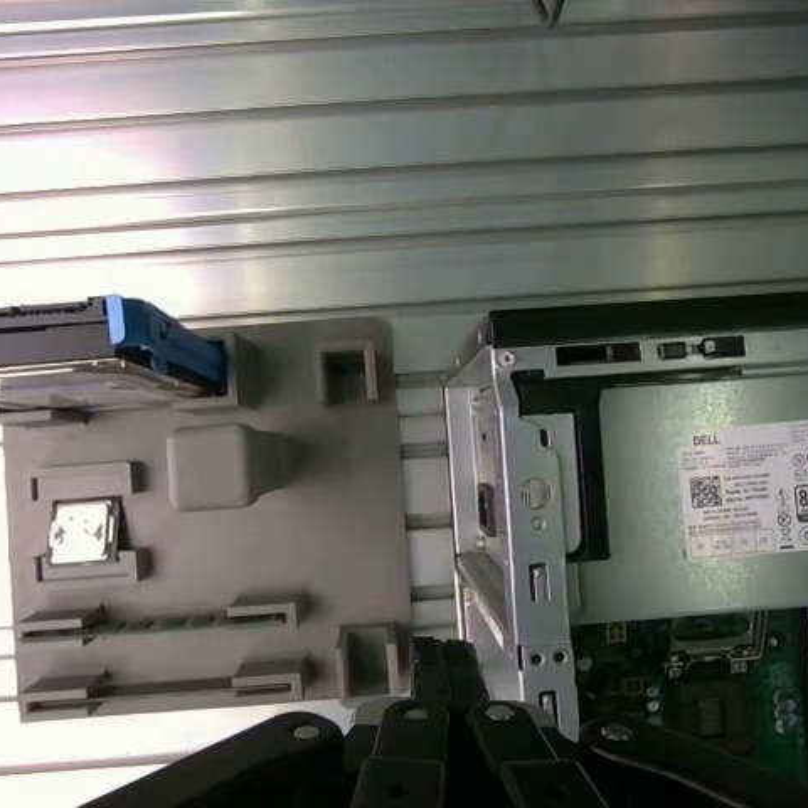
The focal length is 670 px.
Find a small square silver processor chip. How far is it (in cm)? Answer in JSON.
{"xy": [83, 537], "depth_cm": 35.4}
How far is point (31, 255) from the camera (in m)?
0.379
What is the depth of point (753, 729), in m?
0.351
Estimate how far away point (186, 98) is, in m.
0.383
